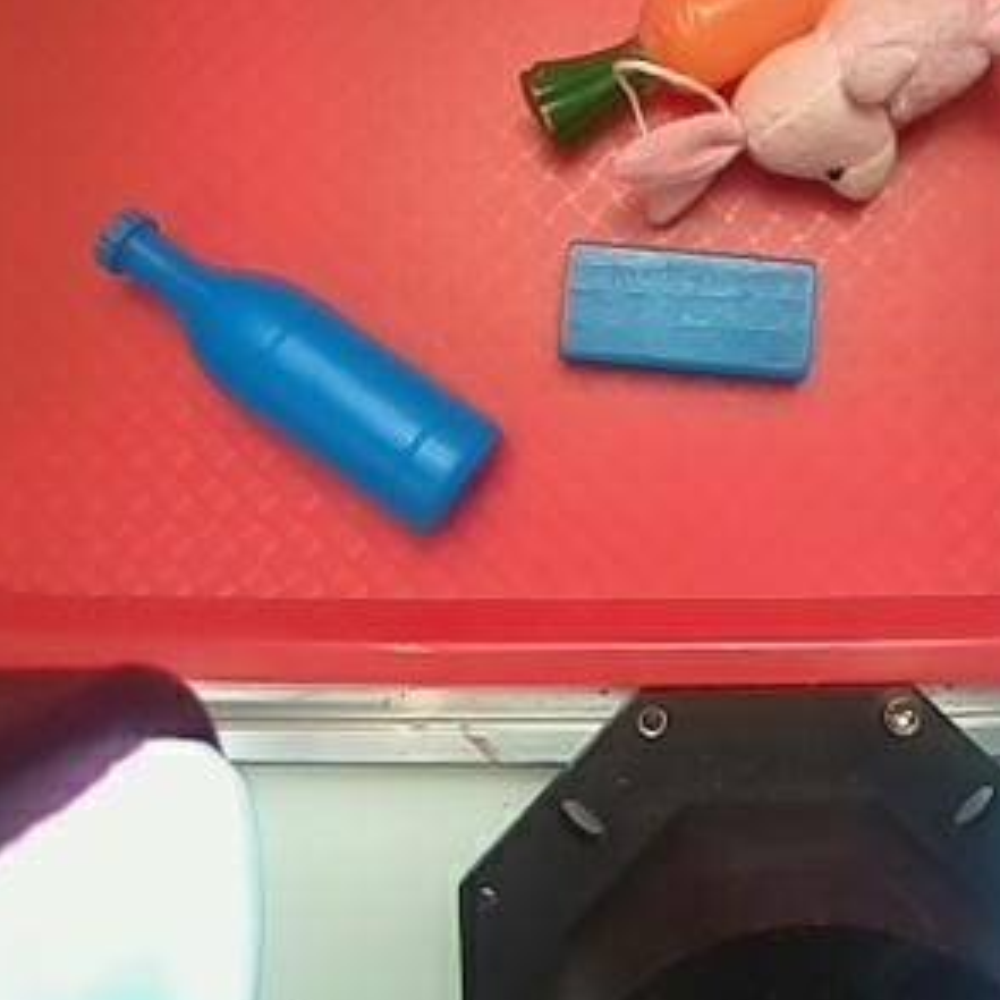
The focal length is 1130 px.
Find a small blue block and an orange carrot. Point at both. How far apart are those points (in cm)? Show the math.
Small blue block: at (692, 307), depth ≈ 30.8 cm
Orange carrot: at (787, 1), depth ≈ 30.4 cm
Difference across the image ≈ 8.7 cm
Depth difference = 30.8 - 30.4 = 0.4 cm
Straight-line distance = sqrt(difference across the image^2 + depth difference^2) = sqrt(8.7^2 + 0.4^2) = 8.7 cm
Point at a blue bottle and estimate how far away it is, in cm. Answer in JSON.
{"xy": [314, 386], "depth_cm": 29.7}
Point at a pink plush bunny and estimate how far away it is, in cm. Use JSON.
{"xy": [855, 83], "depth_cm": 29.1}
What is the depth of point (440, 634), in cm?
30.0
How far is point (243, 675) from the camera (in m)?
0.300
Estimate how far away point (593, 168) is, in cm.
32.4
